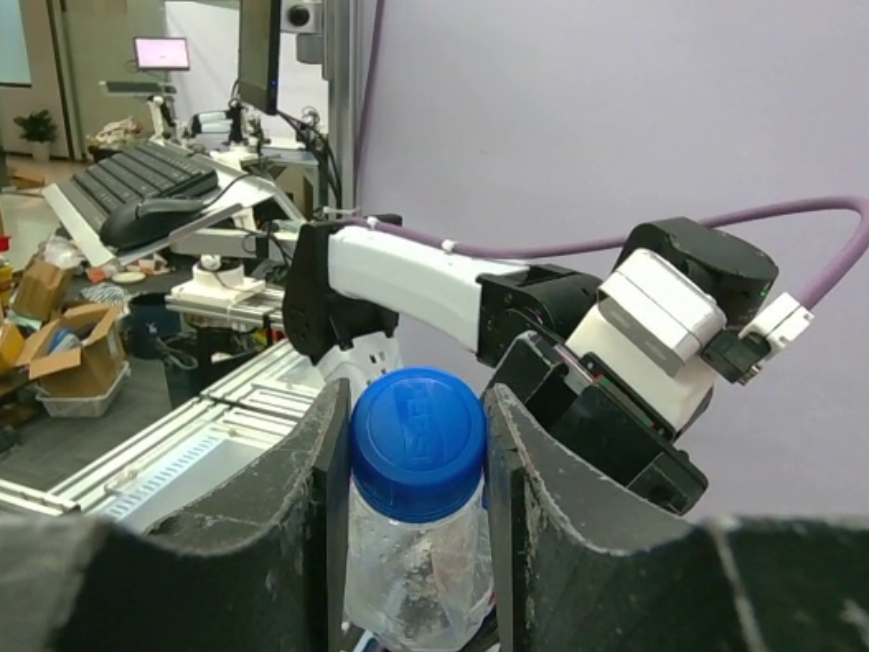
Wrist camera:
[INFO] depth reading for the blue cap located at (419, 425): 134 millimeters
